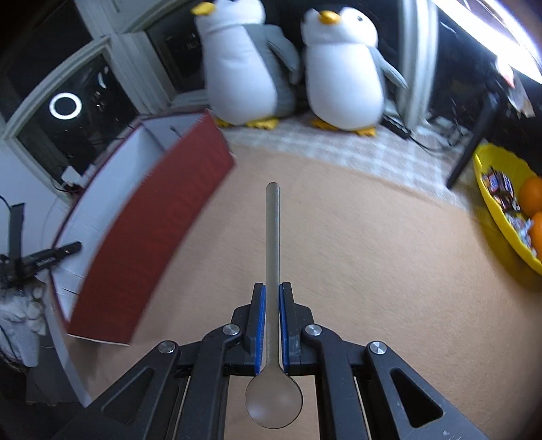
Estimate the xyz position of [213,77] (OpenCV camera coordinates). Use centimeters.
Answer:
(-10.2, -27.4, 27.4)

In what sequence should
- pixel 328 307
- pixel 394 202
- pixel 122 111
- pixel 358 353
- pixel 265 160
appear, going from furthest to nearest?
1. pixel 122 111
2. pixel 265 160
3. pixel 394 202
4. pixel 328 307
5. pixel 358 353

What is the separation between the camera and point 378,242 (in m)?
0.202

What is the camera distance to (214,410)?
0.040 metres

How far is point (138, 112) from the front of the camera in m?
0.520

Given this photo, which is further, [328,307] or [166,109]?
[166,109]

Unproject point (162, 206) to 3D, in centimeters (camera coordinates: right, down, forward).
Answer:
(-12.2, -3.2, 20.9)

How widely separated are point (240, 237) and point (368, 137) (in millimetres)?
248

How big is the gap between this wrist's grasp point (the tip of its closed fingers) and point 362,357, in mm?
73

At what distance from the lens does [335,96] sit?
0.234 metres

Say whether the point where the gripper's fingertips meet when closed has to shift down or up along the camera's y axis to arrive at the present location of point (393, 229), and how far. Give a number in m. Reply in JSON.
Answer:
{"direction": "up", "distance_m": 0.043}

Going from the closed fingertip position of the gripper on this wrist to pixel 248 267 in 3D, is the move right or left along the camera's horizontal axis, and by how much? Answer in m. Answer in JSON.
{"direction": "left", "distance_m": 0.027}

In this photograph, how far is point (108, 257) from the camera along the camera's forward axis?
162 mm

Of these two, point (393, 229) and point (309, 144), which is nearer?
point (393, 229)

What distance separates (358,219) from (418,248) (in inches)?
3.07

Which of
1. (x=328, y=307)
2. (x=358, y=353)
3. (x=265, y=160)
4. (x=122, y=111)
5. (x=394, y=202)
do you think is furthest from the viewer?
(x=122, y=111)

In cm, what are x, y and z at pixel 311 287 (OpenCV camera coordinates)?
(3.8, 5.1, 19.8)

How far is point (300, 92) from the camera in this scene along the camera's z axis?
12.19 inches

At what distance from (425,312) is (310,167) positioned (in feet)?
0.748

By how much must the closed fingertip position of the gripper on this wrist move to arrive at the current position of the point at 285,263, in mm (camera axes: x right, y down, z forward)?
(12, -7, 86)

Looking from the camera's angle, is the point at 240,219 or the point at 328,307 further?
the point at 240,219

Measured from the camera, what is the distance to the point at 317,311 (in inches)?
7.31

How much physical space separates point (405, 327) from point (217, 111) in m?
0.437

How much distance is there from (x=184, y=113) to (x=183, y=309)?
0.842 feet

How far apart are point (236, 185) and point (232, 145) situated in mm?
101

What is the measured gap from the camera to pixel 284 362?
0.220ft

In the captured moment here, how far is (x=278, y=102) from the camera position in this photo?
0.980 feet
